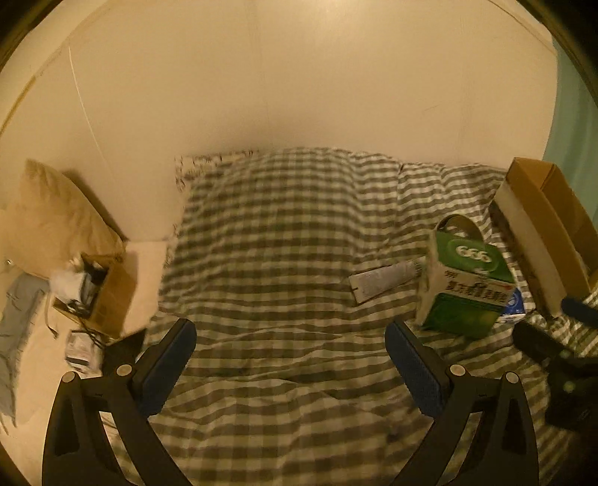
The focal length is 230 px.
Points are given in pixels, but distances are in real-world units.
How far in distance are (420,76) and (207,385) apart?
0.502m

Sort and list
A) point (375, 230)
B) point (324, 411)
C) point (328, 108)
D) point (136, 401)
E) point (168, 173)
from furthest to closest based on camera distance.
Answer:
point (168, 173) > point (328, 108) > point (375, 230) > point (324, 411) > point (136, 401)

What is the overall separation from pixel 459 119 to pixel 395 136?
5.80 inches

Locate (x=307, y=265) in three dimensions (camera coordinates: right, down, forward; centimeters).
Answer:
(1.7, 1.3, 25.3)

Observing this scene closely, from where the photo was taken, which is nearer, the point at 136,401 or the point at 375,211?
the point at 136,401

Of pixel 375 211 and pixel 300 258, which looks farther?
pixel 375 211

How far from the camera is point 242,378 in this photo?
7.00 inches

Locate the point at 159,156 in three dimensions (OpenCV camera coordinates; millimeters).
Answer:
(-264, -195, 373)

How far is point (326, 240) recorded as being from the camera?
0.260 m

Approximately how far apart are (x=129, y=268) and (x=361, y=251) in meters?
0.533

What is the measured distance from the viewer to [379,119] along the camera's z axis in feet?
1.054

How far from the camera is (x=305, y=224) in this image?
0.859ft

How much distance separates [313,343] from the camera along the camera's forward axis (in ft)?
0.669

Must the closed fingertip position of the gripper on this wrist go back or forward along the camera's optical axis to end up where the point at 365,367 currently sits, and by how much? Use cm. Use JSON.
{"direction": "forward", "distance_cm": 3.8}

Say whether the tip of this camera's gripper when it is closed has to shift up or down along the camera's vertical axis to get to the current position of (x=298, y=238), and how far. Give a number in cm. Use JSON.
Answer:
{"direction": "up", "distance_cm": 5.3}

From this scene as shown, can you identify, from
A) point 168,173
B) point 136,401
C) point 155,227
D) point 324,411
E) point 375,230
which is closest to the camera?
point 136,401

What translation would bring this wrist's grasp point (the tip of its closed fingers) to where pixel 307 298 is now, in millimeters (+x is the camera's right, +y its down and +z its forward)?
(18, 12, 114)

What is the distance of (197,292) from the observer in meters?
0.253

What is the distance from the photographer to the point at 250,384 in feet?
0.545

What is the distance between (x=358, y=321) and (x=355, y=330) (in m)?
0.010

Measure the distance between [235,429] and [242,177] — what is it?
278mm

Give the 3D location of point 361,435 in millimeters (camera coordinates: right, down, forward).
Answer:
(41, 106, 99)

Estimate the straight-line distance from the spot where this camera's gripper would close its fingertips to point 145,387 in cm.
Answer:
9.0

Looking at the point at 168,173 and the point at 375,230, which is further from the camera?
the point at 168,173

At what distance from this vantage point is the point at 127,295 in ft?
1.326

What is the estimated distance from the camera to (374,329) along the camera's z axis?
219mm

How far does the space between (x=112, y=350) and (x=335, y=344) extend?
0.445 meters
